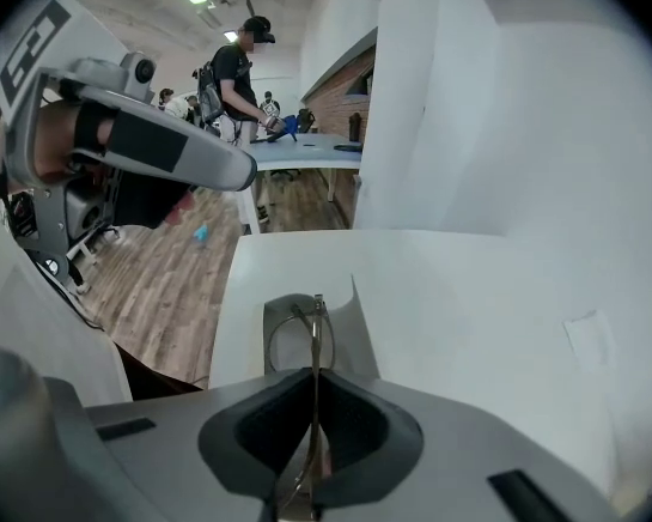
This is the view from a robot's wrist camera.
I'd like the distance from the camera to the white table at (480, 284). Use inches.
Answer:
8.8 in
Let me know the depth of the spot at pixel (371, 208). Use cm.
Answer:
71.8 cm
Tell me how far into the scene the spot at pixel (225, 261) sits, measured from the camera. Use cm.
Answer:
136.4 cm
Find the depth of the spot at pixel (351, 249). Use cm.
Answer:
25.1 cm
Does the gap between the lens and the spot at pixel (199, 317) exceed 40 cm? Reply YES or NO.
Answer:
YES
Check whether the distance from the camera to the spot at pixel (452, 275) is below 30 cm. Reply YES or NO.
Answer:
YES
